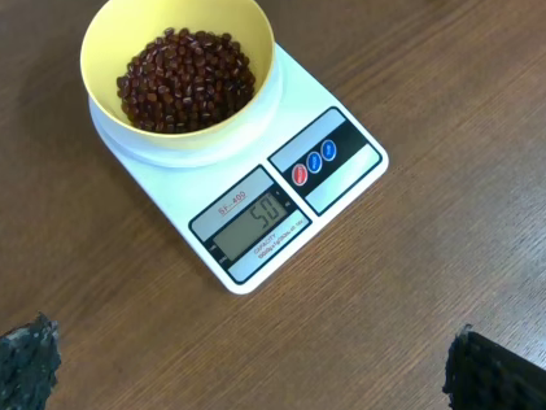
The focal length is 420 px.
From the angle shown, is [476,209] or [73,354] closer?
[73,354]

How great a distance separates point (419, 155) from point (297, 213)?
11.3 centimetres

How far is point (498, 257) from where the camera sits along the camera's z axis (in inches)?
12.20

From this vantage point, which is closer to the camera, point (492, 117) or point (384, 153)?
point (384, 153)

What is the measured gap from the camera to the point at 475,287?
0.302 meters

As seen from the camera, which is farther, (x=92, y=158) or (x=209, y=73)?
(x=92, y=158)

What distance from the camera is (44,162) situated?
1.050 feet

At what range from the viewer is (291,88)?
12.64 inches

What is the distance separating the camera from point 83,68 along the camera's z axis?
0.248 meters

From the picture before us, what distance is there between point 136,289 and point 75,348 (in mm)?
54

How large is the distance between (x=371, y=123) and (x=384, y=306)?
5.62 inches

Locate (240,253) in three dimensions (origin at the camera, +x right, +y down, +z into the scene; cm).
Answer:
(-2.2, 3.3, 28.6)

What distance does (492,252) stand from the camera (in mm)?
311

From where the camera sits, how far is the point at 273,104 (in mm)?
303

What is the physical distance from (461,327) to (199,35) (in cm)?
27.7

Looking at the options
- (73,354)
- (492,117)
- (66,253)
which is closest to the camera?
(73,354)

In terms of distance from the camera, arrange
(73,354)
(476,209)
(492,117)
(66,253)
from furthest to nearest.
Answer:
(492,117)
(476,209)
(66,253)
(73,354)

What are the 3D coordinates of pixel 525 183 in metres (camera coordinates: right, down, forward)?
(0.194, -0.017, 0.329)

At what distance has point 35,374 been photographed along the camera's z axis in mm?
85

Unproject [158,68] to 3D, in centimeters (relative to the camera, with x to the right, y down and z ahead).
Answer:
(-8.0, -9.5, 29.0)

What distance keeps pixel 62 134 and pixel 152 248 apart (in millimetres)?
122

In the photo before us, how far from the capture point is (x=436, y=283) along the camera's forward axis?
0.302m

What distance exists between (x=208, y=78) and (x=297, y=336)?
187mm
